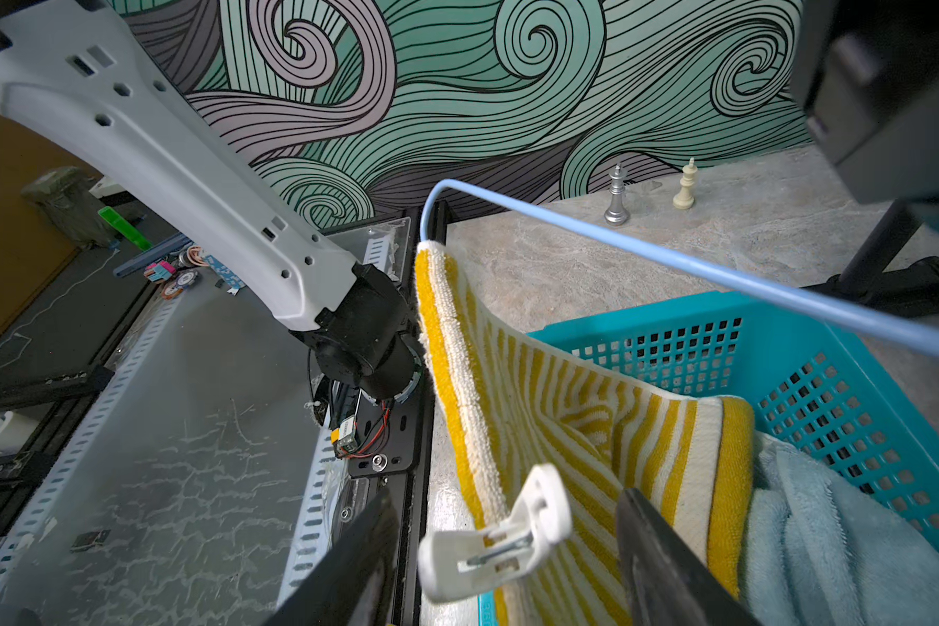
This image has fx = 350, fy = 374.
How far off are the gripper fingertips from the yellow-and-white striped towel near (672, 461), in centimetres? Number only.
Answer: 19.0
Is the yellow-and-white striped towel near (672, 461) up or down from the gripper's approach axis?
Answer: down
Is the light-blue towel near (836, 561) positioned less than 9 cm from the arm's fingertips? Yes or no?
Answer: No.
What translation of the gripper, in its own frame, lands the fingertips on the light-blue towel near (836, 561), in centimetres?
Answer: right: 16.1, down: 8.9 and forward: 3.9
